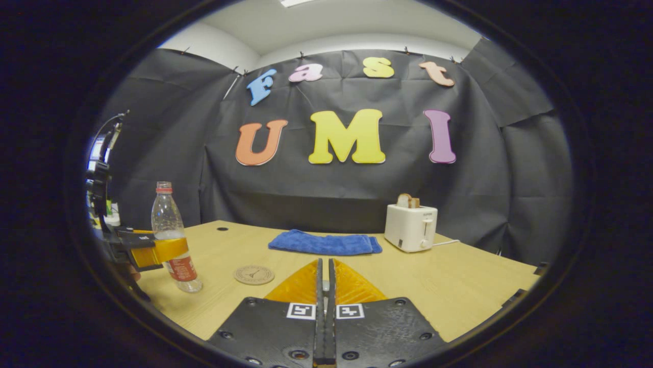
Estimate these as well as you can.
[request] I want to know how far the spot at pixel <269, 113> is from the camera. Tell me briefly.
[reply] The spot at pixel <269, 113> sits about 899 millimeters away.
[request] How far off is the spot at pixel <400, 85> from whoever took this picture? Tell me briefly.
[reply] 693 millimeters.
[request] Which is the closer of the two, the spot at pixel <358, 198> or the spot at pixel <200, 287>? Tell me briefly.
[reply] The spot at pixel <200, 287>, it seems.
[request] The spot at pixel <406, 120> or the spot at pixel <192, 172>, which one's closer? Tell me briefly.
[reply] It's the spot at pixel <406, 120>.
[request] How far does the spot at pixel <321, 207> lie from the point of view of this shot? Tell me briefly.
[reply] It's about 796 millimeters away.
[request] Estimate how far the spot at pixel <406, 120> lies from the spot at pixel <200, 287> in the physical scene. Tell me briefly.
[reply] Best guess: 1035 millimeters.
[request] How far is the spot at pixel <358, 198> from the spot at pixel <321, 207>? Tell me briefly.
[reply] roughly 181 millimeters
